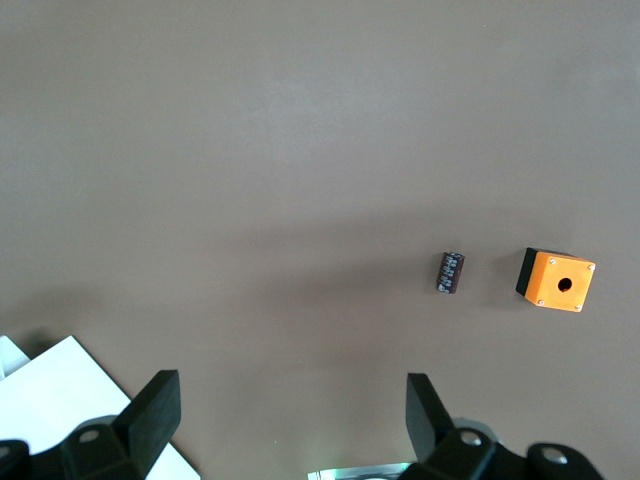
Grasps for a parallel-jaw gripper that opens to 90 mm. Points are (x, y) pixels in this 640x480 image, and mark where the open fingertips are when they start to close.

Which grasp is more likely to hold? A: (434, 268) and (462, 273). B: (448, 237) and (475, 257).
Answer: A

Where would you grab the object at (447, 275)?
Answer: [[428, 266], [467, 276]]

